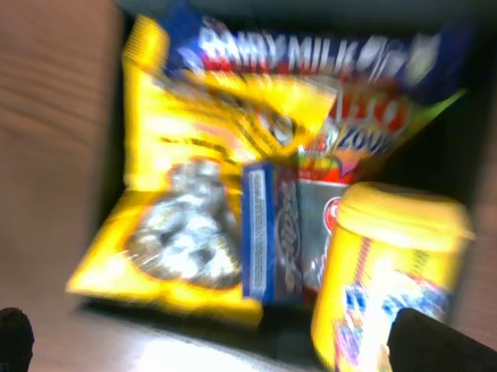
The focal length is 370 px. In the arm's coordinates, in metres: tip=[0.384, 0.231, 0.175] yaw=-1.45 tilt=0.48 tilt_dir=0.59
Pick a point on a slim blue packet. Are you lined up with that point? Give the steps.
Slim blue packet: pixel (260, 231)
Spot straight below the gripper: (256, 266)
Error right in the picture ≈ 0.001 m
Error up in the picture ≈ 0.019 m
Picture right, in the arm's axes = (cos(yaw), sin(yaw)) = (cos(-1.45), sin(-1.45)) = (0.121, -0.993)
Picture up, in the arm's axes = (-sin(yaw), cos(yaw)) = (0.993, 0.121)
Move = error right × picture right + error up × picture up = 0.001 × (0.121, -0.993) + 0.019 × (0.993, 0.121) = (0.019, 0.001) m
New position = tip + move = (0.384, 0.231) + (0.019, 0.001) = (0.403, 0.232) m
Length of the move = √(0.019² + 0.001²) = 0.019 m
Lined up (within 0.02 m)? 0.019 < 0.02, so yes
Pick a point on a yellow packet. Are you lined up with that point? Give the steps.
Yellow packet: pixel (178, 227)
Spot straight below the gripper: (256, 266)
Error right in the picture ≈ -0.043 m
Error up in the picture ≈ 0.021 m
Picture right, in the arm's axes = (cos(yaw), sin(yaw)) = (cos(-1.45), sin(-1.45)) = (0.121, -0.993)
Picture up, in the arm's axes = (-sin(yaw), cos(yaw)) = (0.993, 0.121)
Move = error right × picture right + error up × picture up = -0.043 × (0.121, -0.993) + 0.021 × (0.993, 0.121) = (0.016, 0.045) m
New position = tip + move = (0.384, 0.231) + (0.016, 0.045) = (0.400, 0.276) m
Length of the move = √(0.016² + 0.045²) = 0.048 m
Lined up (within 0.02 m)? 0.048 ≥ 0.02, so no
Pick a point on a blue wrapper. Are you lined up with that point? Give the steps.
Blue wrapper: pixel (304, 51)
Spot straight below the gripper: (256, 266)
Error right in the picture ≈ 0.024 m
Error up in the picture ≈ 0.110 m
Picture right, in the arm's axes = (cos(yaw), sin(yaw)) = (cos(-1.45), sin(-1.45)) = (0.121, -0.993)
Picture up, in the arm's axes = (-sin(yaw), cos(yaw)) = (0.993, 0.121)
Move = error right × picture right + error up × picture up = 0.024 × (0.121, -0.993) + 0.110 × (0.993, 0.121) = (0.112, -0.011) m
New position = tip + move = (0.384, 0.231) + (0.112, -0.011) = (0.496, 0.220) m
Length of the move = √(0.112² + (-0.011)²) = 0.113 m
Lined up (within 0.02 m)? 0.113 ≥ 0.02, so no
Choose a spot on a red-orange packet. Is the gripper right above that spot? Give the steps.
Red-orange packet: pixel (347, 125)
Spot straight below the gripper: (256, 266)
Error right in the picture ≈ 0.049 m
Error up in the picture ≈ 0.079 m
Picture right, in the arm's axes = (cos(yaw), sin(yaw)) = (cos(-1.45), sin(-1.45)) = (0.121, -0.993)
Picture up, in the arm's axes = (-sin(yaw), cos(yaw)) = (0.993, 0.121)
Move = error right × picture right + error up × picture up = 0.049 × (0.121, -0.993) + 0.079 × (0.993, 0.121) = (0.084, -0.039) m
New position = tip + move = (0.384, 0.231) + (0.084, -0.039) = (0.468, 0.192) m
Length of the move = √(0.084² + (-0.039)²) = 0.093 m
Lined up (within 0.02 m)? 0.093 ≥ 0.02, so no
